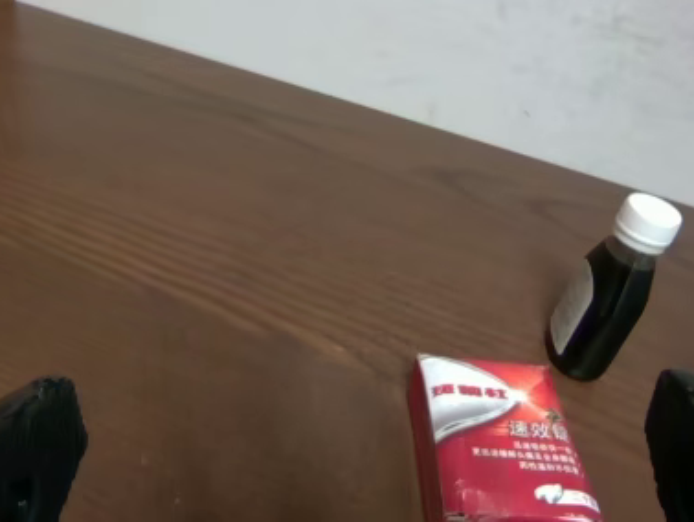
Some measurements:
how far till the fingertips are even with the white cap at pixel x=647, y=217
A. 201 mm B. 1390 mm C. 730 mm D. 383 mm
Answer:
A. 201 mm
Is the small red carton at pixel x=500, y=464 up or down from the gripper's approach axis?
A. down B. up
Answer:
A. down
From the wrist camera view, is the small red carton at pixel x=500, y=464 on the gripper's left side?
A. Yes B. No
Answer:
B. No
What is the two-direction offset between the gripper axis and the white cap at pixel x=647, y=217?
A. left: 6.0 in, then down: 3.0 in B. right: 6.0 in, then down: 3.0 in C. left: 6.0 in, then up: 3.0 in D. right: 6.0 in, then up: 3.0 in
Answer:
B. right: 6.0 in, then down: 3.0 in
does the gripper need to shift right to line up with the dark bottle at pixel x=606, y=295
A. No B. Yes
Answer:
B. Yes
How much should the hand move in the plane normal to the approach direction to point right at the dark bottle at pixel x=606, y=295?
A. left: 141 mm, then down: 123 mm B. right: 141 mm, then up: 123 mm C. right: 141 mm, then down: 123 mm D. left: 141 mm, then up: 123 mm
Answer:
C. right: 141 mm, then down: 123 mm
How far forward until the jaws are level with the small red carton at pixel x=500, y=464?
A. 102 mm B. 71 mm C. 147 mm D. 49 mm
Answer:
A. 102 mm
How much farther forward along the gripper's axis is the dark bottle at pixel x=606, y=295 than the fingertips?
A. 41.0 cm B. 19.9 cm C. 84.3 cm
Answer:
B. 19.9 cm
